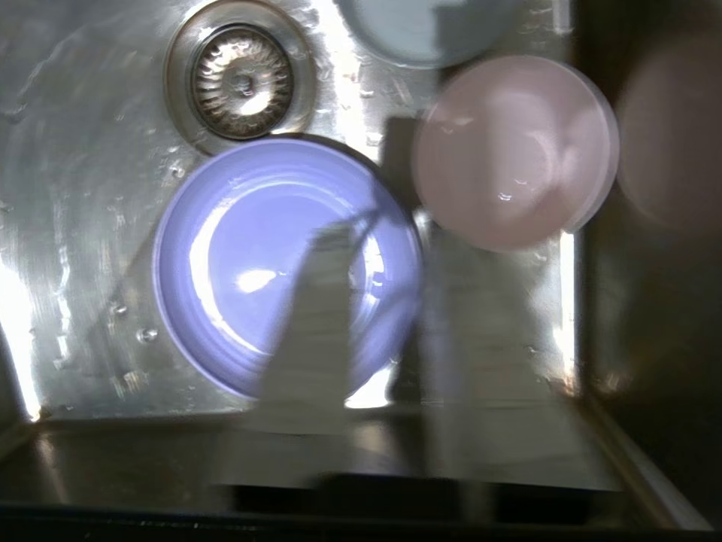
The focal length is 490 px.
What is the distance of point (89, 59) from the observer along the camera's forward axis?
35.7 centimetres

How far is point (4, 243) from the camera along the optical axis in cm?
38.6

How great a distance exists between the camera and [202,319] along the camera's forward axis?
1.254ft

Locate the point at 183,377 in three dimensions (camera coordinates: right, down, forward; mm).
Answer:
(-149, 89, 401)

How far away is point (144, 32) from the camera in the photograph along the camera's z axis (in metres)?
0.352

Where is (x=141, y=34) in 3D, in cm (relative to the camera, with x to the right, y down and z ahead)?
(-16.2, -17.5, 35.2)

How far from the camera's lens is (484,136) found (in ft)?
1.118

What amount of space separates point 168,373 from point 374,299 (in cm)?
18.6

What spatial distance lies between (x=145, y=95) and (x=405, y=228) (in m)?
0.221

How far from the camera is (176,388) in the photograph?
0.403 meters

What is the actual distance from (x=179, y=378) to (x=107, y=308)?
0.083 m

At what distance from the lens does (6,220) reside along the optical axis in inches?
15.06

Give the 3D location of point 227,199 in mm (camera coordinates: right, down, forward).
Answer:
(-100, -53, 362)

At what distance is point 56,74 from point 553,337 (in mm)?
433

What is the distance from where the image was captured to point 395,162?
0.354 metres

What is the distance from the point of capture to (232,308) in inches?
15.08

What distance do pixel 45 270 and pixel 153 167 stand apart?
0.129 meters

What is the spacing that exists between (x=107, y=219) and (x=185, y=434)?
186mm
